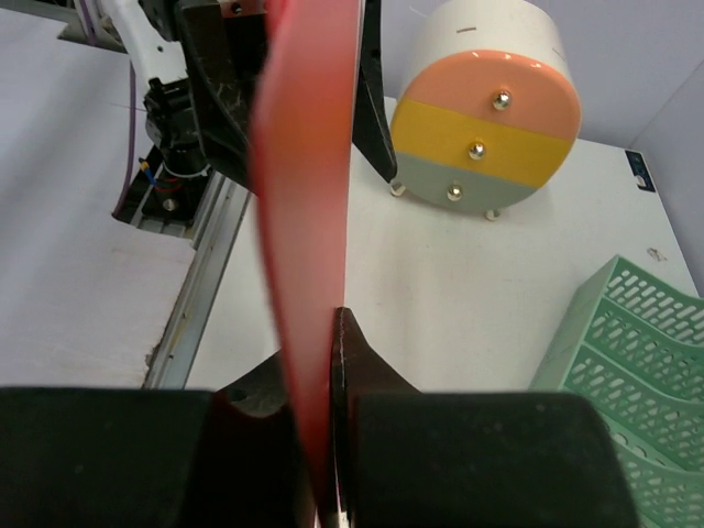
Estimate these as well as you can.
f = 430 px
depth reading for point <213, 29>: 22.8 centimetres
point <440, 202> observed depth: 64.3 centimetres
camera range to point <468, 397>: 3.4 centimetres
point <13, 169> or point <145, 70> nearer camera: point <145, 70>
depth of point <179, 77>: 50.7 centimetres
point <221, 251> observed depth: 57.7 centimetres
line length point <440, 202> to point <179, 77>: 38.5 centimetres
